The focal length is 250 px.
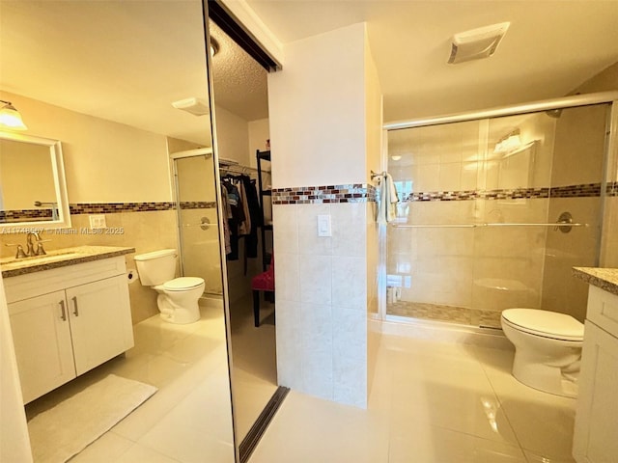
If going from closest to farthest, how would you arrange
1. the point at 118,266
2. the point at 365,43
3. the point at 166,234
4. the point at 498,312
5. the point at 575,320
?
the point at 118,266, the point at 166,234, the point at 365,43, the point at 575,320, the point at 498,312

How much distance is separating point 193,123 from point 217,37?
0.78m

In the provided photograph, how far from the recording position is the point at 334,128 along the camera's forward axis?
137 cm

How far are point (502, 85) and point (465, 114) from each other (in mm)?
380

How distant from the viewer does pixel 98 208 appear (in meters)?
0.85

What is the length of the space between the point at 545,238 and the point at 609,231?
63 cm

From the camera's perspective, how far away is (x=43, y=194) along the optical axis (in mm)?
723

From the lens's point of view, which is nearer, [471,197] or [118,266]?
[118,266]

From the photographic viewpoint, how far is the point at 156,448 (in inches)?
44.8

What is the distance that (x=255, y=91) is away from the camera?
90.6 inches

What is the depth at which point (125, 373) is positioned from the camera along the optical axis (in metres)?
0.99

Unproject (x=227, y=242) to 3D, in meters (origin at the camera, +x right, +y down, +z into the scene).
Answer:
(-0.76, 0.10, 2.29)

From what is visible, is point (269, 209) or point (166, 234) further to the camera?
point (269, 209)

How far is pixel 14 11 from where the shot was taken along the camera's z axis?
0.63 meters

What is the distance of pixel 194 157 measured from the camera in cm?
115

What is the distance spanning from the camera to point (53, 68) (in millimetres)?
729

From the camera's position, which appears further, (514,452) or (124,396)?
(514,452)

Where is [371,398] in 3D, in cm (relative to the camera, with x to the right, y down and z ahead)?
(39, 105, 155)

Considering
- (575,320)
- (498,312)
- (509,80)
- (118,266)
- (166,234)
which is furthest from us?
(498,312)

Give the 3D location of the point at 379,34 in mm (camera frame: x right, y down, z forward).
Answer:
(400, -1114, 1391)

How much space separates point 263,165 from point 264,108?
65 cm

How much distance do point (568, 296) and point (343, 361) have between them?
2195mm

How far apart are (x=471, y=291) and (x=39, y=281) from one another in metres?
3.31
